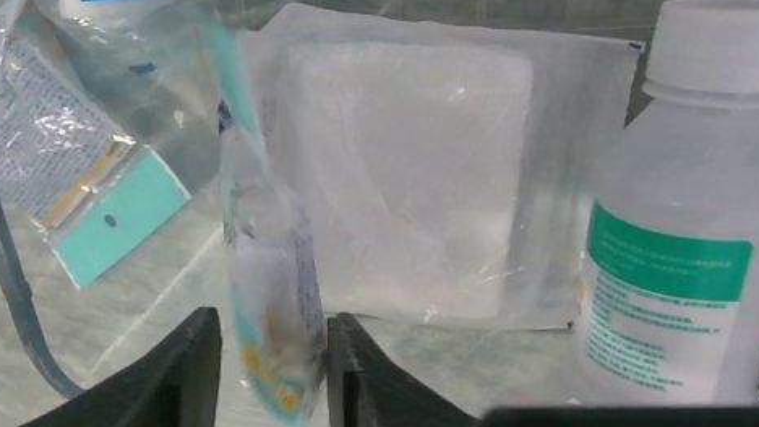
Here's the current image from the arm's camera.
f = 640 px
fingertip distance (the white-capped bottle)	9.0 cm
